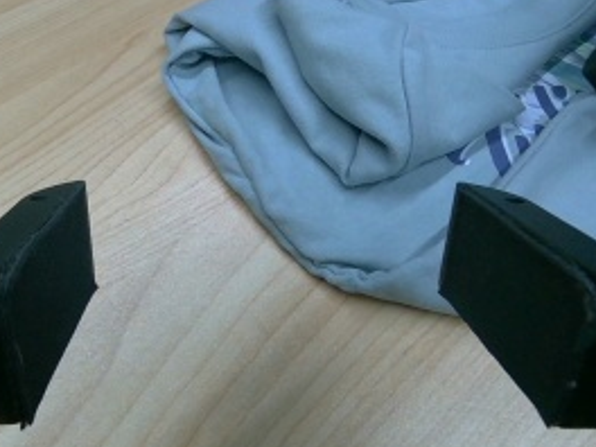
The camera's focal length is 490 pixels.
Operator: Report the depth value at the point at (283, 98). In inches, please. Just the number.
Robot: 7.2
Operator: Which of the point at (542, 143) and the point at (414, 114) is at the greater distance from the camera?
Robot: point at (542, 143)
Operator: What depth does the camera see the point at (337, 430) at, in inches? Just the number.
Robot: 5.6
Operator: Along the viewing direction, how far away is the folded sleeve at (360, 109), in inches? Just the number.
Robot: 6.7
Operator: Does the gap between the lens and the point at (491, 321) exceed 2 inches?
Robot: yes
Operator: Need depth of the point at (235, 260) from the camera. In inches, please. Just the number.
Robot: 6.4
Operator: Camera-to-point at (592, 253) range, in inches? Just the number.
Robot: 3.0
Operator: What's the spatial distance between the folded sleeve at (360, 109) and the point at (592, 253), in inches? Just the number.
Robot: 4.1
